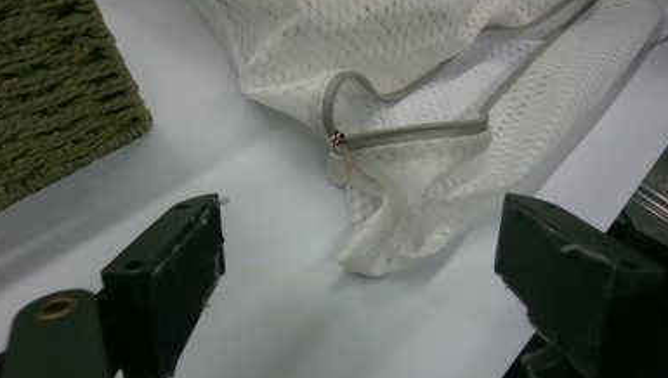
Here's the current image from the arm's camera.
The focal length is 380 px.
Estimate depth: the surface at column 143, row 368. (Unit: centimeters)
6.8 centimetres
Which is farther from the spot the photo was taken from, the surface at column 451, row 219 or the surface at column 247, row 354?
the surface at column 451, row 219
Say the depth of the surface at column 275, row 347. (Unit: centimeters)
14.9 centimetres
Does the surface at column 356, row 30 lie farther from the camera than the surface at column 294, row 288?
yes
